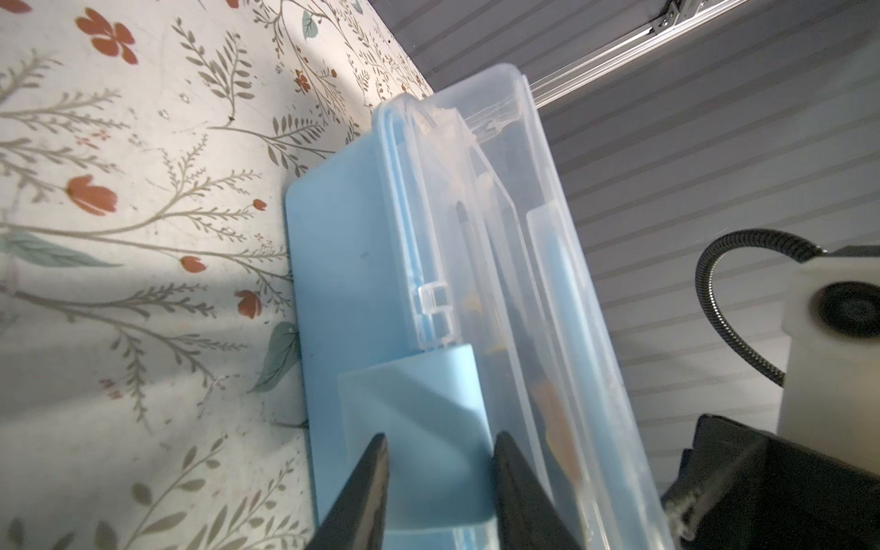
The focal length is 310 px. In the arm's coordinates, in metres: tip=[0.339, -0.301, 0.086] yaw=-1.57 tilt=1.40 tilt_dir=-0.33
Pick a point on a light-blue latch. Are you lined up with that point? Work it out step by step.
Light-blue latch: at (429, 395)
Spot straight below the gripper: (437, 454)
Error right in the image ≈ -0.011 m
Error up in the image ≈ 0.013 m
Image right, in the arm's axes = (cos(yaw), sin(yaw)) = (cos(-1.57), sin(-1.57)) = (0.001, -1.000)
Image up, in the arm's axes = (-sin(yaw), cos(yaw)) = (1.000, 0.001)
Move = error right × image right + error up × image up = -0.011 × (0.001, -1.000) + 0.013 × (1.000, 0.001) = (0.013, 0.011) m
Target = tip + move = (0.339, -0.301) + (0.013, 0.011) = (0.352, -0.290) m
Distance to move = √(0.013² + 0.011²) = 0.017 m
Lined up (within 0.02 m)? 0.017 < 0.02, so yes
